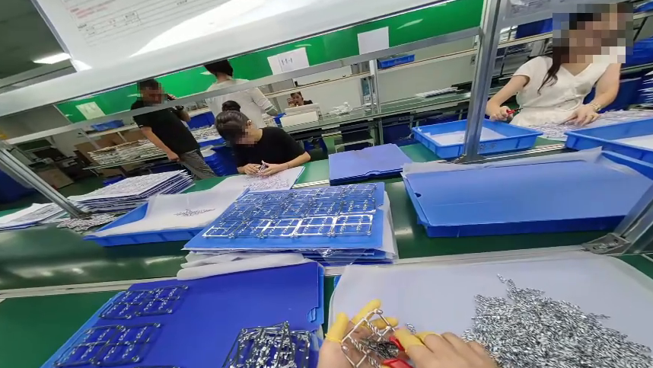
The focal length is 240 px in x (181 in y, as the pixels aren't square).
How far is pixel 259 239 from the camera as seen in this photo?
0.54m

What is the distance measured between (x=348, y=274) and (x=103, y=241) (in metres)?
0.96

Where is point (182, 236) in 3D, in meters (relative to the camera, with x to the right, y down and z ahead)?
(-0.512, 0.245, 0.793)

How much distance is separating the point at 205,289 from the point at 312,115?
3.15 m

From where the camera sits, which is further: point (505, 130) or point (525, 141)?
point (505, 130)

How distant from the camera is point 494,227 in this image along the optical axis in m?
0.53

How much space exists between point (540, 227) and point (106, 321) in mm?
991

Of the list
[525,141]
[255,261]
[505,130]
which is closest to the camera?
[255,261]

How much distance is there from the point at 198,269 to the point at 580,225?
88.7 centimetres

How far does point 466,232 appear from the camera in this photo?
54.4 centimetres

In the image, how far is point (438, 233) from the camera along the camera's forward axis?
56.2cm

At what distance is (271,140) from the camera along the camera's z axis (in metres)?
1.44

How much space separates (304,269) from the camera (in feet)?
1.65

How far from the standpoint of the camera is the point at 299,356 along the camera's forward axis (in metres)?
0.29

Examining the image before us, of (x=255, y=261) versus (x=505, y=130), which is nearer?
(x=255, y=261)

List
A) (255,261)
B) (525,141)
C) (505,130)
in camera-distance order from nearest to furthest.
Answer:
(255,261)
(525,141)
(505,130)

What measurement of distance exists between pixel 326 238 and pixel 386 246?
127mm

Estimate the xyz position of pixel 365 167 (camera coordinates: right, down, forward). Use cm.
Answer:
(17.3, -9.0, 111.0)

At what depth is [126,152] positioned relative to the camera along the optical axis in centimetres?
332.3

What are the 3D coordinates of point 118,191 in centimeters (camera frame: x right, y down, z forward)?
(-121.9, 6.0, 135.1)

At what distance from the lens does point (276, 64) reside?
8.739ft

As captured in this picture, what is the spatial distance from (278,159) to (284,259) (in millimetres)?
1024
